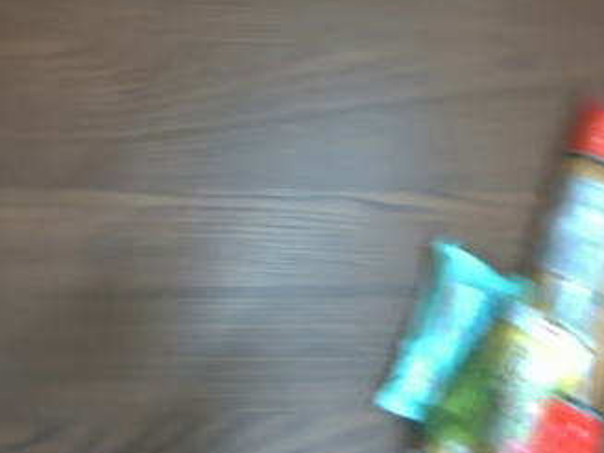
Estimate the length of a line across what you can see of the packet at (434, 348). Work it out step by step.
Real span ≈ 12.8 cm
Opposite edges: (399, 415), (480, 261)
Span in pixels = √((480 − 399)² + (415 − 261)²) = 174 px
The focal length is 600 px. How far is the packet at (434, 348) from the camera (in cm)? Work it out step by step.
Depth = focal length × real span ÷ span in pixels = 600 × 12.8 ÷ 174 = 44.1 cm
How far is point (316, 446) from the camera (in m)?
0.425
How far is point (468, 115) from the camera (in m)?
0.507
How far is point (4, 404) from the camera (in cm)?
40.4
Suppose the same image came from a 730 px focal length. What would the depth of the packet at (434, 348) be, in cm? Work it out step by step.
Depth = focal length × real span ÷ span in pixels = 730 × 12.8 ÷ 174 = 53.7 cm
